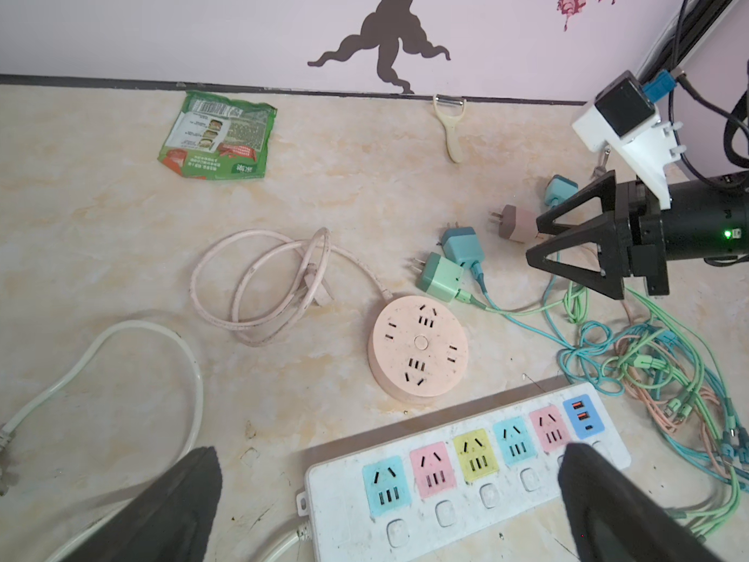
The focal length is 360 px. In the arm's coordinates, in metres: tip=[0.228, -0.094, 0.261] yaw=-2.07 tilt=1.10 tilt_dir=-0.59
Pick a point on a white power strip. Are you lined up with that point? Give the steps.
White power strip: pixel (405, 496)
Going straight down, the gripper lands at: (330, 517)
Offset right in the image ≈ 0.059 m
Offset up in the image ≈ 0.013 m
Image right, in the arm's axes = (cos(yaw), sin(yaw)) = (cos(-2.07), sin(-2.07)) = (-0.479, -0.878)
Image up, in the arm's axes = (-sin(yaw), cos(yaw)) = (0.878, -0.479)
Move = offset right × image right + offset up × image up = 0.059 × (-0.479, -0.878) + 0.013 × (0.878, -0.479) = (-0.017, -0.058) m
Goal = tip + move = (0.228, -0.094) + (-0.017, -0.058) = (0.211, -0.152) m
Distance to move = √((-0.017)² + (-0.058)²) = 0.060 m
Lined up (within 0.02 m)? 0.060 ≥ 0.02, so no
